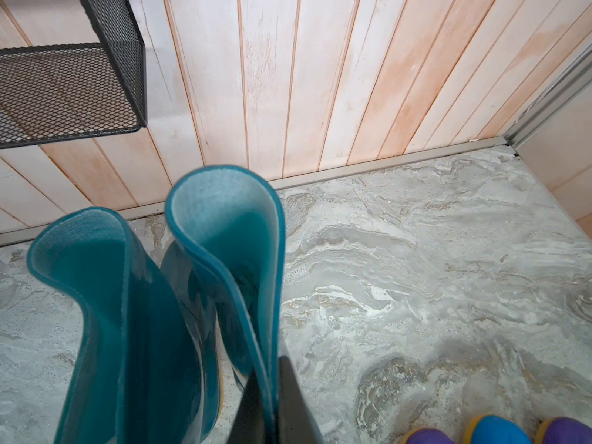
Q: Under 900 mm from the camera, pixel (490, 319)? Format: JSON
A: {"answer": true}
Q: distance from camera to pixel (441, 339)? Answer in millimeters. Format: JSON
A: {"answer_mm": 385}
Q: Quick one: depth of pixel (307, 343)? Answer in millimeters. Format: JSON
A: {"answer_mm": 352}
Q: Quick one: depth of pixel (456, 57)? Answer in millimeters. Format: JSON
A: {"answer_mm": 418}
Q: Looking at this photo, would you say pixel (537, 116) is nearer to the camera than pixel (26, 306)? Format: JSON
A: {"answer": false}
